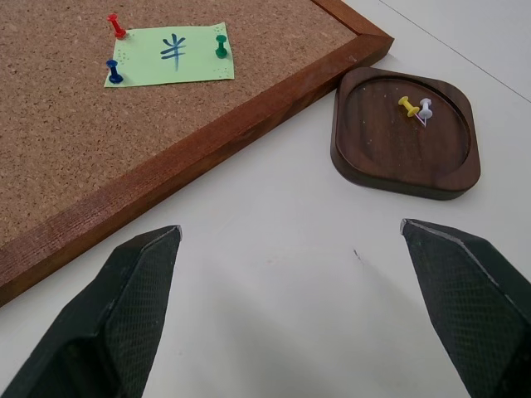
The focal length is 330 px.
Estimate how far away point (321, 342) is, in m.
0.152
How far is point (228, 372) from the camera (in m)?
0.143
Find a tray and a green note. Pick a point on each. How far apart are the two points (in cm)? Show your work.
Tray: pixel (373, 167), depth ≈ 18.8 cm
Green note: pixel (170, 55), depth ≈ 21.2 cm
Difference across the image ≈ 14.5 cm
Depth difference = 21.2 − 18.8 = 2.4 cm
Distance = √(difference across the image² + depth difference²) = √(14.5² + 2.4²) = 14.7 cm
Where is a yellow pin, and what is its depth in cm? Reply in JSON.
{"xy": [407, 105], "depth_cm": 20.6}
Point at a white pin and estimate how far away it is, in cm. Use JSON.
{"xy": [426, 107], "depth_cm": 20.6}
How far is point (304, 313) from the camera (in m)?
0.157
